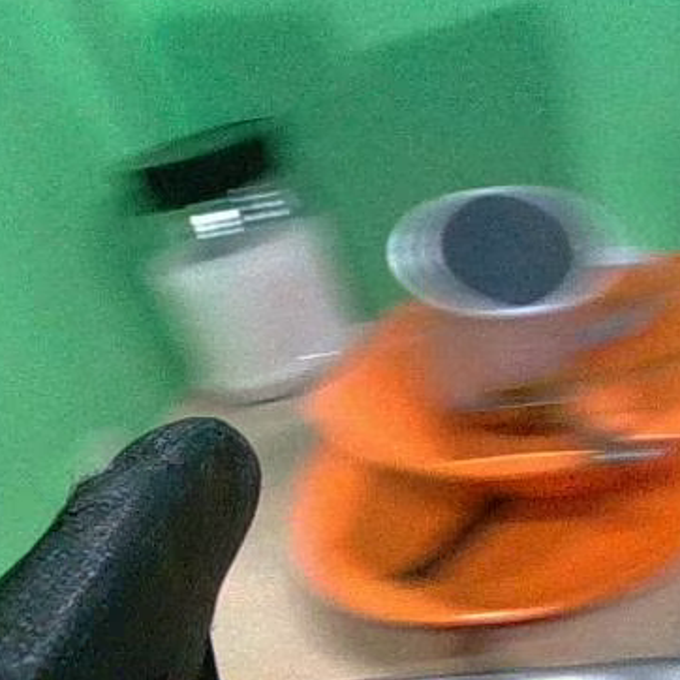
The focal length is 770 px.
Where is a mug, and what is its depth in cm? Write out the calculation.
Location: (513, 265)
Edges: (494, 189), (555, 373)
Size in the image = √((555 - 494)² + (373 - 189)²) = 194 px
True size ≈ 8.9 cm
Depth = focal length · true size / size in the image = 770 · 8.9 / 194 = 35.3 cm
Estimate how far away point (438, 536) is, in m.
0.312
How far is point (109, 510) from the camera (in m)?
0.072
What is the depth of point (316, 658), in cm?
28.4
